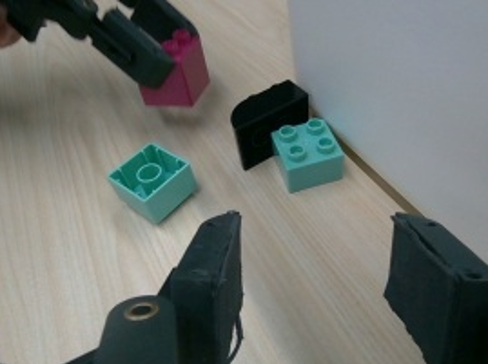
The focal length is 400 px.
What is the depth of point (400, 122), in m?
0.166
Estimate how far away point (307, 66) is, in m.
0.214
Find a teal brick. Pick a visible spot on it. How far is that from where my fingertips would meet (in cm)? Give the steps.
Where the fingertips would meet: pixel (313, 240), depth: about 11.2 cm
Teal brick: pixel (153, 183), depth: about 20.2 cm
Forward = object depth - fingertip depth = 20.2 - 11.2 = 9.0 cm
Right of the fingertips: about -7.5 cm
Down from the fingertips: about -2.4 cm
Distance = sqrt(forward^2 + right^2 + down^2) = sqrt(9.0^2 + (-7.5)^2 + (-2.4)^2) = 12.0 cm
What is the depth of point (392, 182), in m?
0.196
